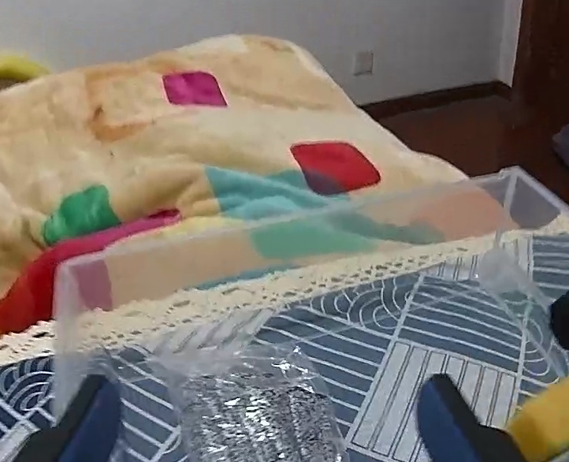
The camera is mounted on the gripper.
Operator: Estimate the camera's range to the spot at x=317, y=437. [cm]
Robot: About 18.5 centimeters
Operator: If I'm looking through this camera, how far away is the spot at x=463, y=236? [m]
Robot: About 0.288 meters
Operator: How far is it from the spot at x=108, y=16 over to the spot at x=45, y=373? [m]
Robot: About 1.306 meters
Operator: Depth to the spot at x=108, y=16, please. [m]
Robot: About 1.264 meters
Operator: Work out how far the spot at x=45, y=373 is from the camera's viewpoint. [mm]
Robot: About 241 millimeters
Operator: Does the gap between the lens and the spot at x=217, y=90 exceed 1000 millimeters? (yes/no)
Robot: No
